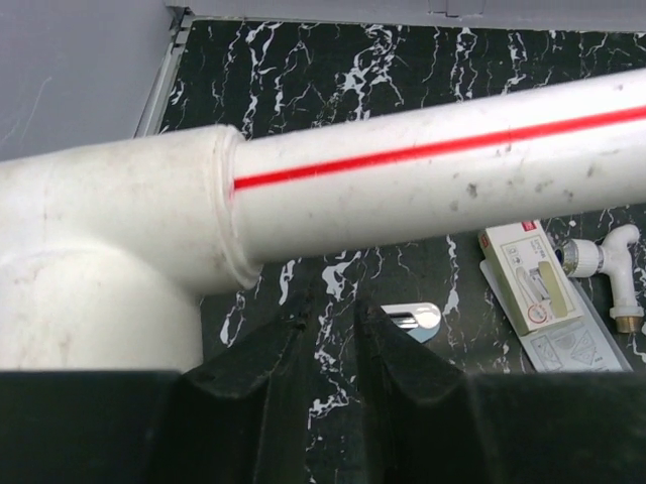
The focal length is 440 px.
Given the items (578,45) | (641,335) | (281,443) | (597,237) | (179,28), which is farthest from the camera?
(179,28)

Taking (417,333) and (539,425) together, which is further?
(417,333)

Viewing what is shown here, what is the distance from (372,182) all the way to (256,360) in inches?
3.25

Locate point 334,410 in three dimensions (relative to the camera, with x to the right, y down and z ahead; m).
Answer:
(0.012, 0.167, 0.429)

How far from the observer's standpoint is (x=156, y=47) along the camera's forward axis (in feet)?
2.103

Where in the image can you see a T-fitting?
[90, 252]

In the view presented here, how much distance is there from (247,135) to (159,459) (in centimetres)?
53.8

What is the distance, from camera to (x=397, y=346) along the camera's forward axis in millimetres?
92

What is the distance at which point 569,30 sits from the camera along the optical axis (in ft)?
1.721

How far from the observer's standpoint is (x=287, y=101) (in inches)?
21.75

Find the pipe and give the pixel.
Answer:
(474, 170)

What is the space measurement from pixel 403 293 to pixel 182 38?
0.473 meters

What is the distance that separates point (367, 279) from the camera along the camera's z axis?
18.29 inches

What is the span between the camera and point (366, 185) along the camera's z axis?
14.9 cm

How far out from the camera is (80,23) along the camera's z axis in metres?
0.501

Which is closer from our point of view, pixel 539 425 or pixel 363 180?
pixel 539 425

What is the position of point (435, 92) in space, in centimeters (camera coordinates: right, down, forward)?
(13.7, -18.2, 52.5)

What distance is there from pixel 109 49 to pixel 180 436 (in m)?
0.625

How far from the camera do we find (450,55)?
1.763 ft
